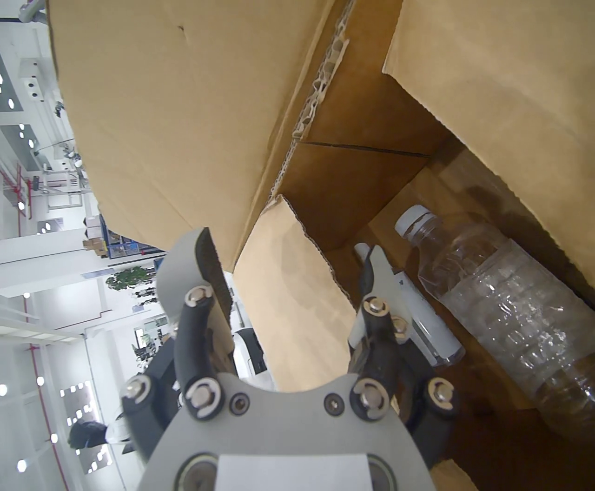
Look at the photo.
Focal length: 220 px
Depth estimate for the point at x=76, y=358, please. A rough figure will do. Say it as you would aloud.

Eighteen feet

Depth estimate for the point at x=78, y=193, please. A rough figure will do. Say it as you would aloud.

Sixteen feet

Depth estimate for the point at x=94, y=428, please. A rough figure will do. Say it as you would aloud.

Four feet

